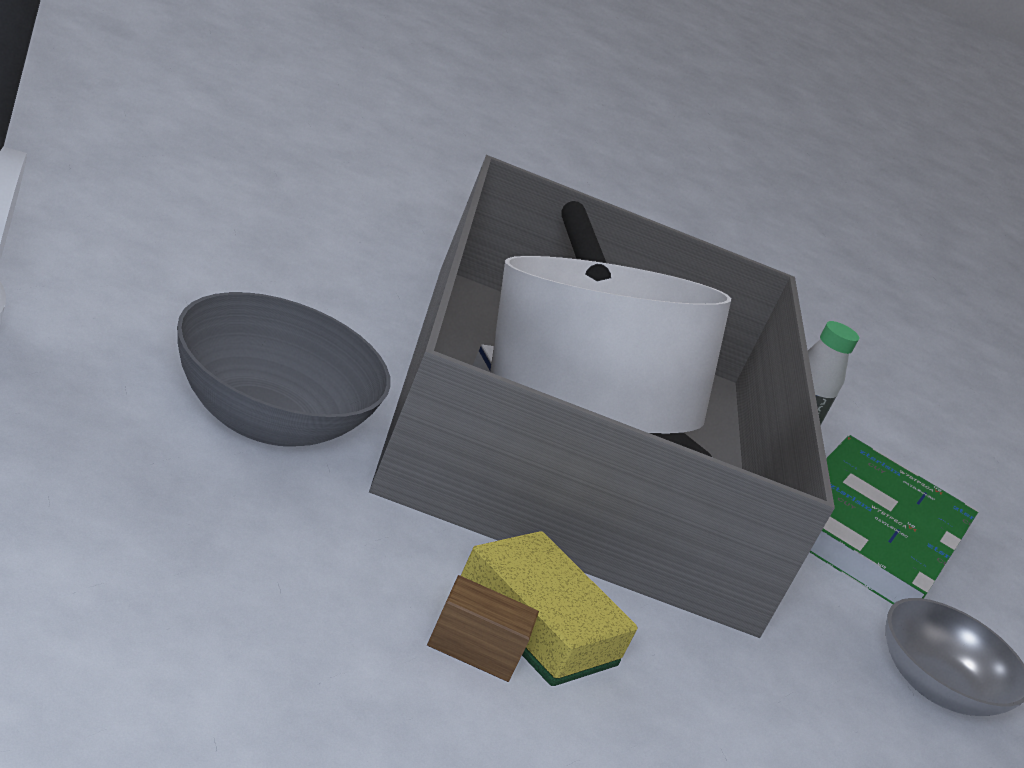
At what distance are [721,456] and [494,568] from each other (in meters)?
0.38

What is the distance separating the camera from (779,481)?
1242mm

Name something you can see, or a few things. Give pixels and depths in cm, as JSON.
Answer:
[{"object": "book", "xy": [888, 523], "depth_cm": 133.5}, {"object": "pot", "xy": [610, 334], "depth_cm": 112.1}]

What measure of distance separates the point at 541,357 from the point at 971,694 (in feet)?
1.34

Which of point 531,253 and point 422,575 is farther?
point 531,253

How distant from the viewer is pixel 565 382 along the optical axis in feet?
3.72

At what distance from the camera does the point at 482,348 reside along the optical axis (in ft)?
4.32

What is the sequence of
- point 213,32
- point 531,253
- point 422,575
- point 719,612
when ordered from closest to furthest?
point 422,575 < point 719,612 < point 531,253 < point 213,32

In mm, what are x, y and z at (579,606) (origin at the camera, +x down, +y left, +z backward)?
(144, -44, -1047)

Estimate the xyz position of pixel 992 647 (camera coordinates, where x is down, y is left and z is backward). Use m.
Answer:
(0.199, -0.363, -1.220)

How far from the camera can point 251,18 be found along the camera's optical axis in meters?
1.87

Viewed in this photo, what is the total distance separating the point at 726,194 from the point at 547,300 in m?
0.89

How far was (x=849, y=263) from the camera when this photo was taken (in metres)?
1.92

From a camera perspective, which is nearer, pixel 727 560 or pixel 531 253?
pixel 727 560

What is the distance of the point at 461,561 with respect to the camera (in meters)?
1.10

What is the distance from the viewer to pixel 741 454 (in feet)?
4.55

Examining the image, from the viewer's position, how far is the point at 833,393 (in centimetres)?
136.1

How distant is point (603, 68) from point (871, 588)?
1.14 metres
